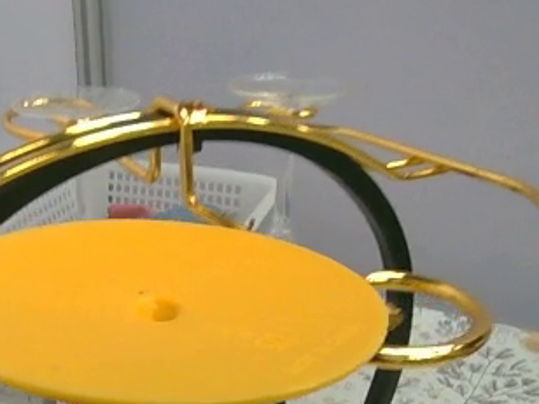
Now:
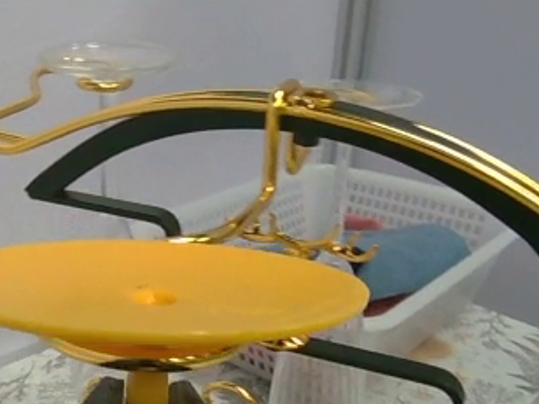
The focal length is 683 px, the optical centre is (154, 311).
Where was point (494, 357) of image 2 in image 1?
hidden
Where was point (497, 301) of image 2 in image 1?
hidden
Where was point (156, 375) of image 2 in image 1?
moved
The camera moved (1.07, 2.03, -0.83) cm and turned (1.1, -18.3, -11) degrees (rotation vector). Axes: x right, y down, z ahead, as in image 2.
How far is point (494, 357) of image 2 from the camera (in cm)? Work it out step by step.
Match in image 1: hidden, so can't triangulate
Estimated depth ≈ 62.5 cm
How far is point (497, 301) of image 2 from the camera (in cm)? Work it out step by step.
Match in image 1: hidden, so can't triangulate
Estimated depth ≈ 72.3 cm
